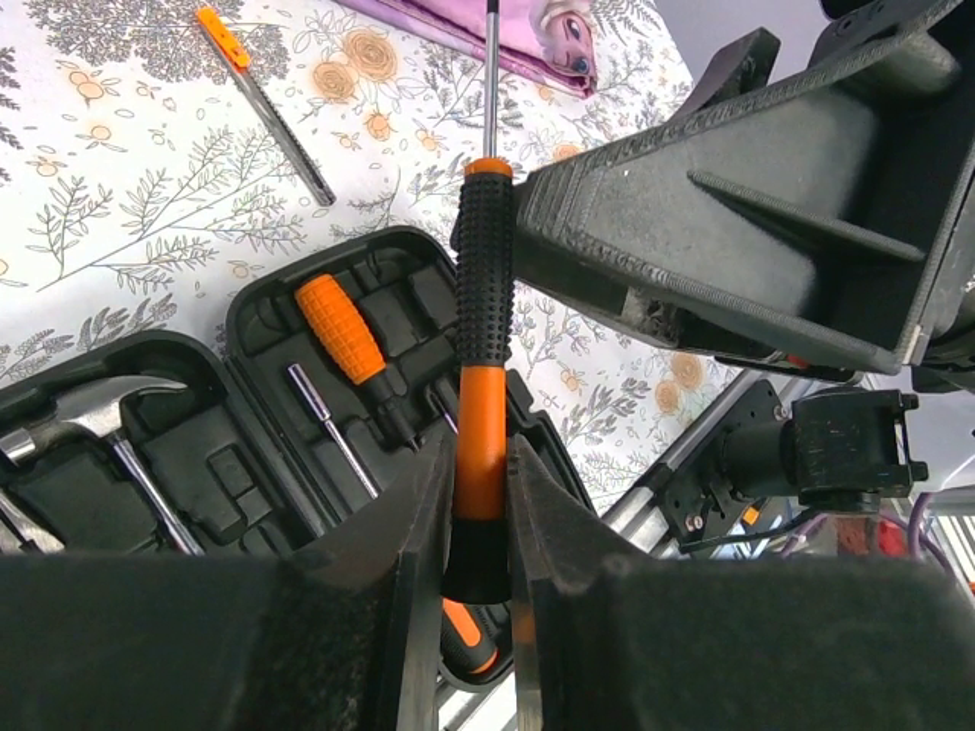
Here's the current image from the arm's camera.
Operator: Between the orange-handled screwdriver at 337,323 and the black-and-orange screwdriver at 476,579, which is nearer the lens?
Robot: the black-and-orange screwdriver
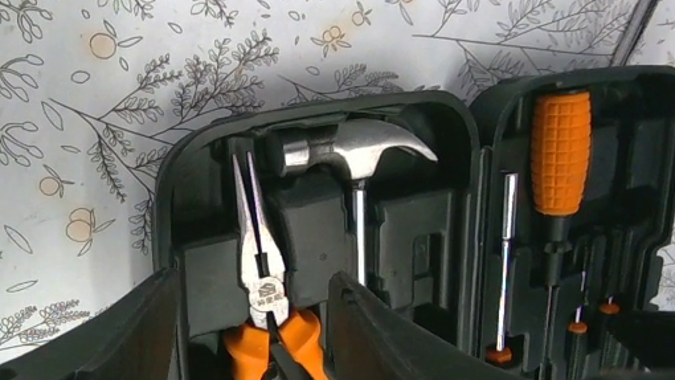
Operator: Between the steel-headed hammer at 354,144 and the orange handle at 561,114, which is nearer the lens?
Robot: the steel-headed hammer
